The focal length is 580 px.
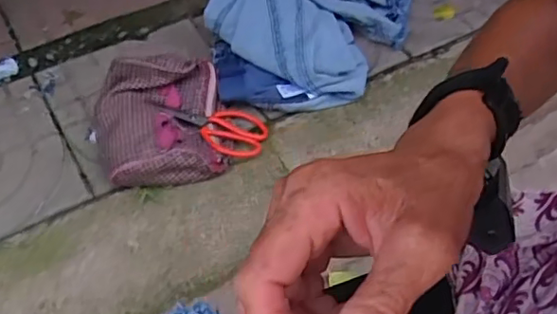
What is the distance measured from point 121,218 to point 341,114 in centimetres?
39.4

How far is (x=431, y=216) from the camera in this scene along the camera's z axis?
0.222 meters

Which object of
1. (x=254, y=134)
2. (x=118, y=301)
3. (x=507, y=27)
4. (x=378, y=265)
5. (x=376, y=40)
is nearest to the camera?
(x=378, y=265)

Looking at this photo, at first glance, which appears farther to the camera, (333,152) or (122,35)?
(122,35)

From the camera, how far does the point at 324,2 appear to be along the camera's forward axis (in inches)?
41.14

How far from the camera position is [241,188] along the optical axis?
89.1 centimetres

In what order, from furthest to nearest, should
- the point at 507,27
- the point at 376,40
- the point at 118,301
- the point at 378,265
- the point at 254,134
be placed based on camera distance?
the point at 376,40, the point at 254,134, the point at 118,301, the point at 507,27, the point at 378,265

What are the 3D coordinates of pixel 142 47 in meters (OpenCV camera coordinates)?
(-0.244, -0.195, 1.042)

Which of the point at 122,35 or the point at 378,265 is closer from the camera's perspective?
the point at 378,265

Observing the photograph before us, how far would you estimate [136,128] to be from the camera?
2.777ft

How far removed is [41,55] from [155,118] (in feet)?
1.016

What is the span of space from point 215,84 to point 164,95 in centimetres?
8.5

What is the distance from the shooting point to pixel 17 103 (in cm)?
97.5

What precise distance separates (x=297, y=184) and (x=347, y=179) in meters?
0.019

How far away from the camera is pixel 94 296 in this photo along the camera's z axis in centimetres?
78.7

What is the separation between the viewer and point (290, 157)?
3.026ft

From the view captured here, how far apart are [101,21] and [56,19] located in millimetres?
86

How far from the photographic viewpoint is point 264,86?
95.0cm

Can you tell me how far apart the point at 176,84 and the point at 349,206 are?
2.451 ft

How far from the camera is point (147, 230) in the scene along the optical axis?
82.8 cm

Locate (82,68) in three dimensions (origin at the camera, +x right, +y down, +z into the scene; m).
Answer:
(-0.338, -0.152, 1.003)

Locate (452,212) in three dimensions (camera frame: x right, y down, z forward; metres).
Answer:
(0.069, 0.022, 0.228)

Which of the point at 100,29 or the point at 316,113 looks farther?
the point at 100,29
